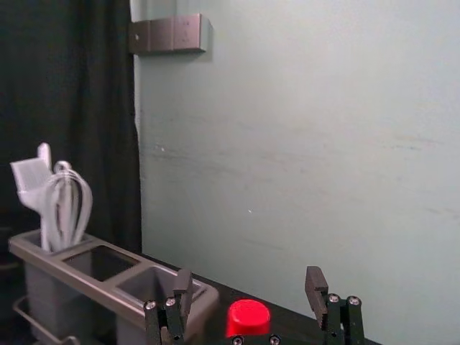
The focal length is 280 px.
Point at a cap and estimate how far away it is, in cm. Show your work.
Location: (248, 318)
Edges: (226, 318), (270, 318)
Span in pixels = 270 − 226 = 44 px
Actual span ≈ 3.1 cm
Depth = focal length × actual span ÷ span in pixels = 280 × 3.1 ÷ 44 = 19.7 cm
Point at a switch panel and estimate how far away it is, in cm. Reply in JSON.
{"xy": [167, 34], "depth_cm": 79.2}
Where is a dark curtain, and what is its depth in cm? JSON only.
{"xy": [65, 94], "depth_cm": 79.7}
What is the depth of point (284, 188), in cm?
75.1
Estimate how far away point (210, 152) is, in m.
0.837
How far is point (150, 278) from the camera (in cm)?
26.5
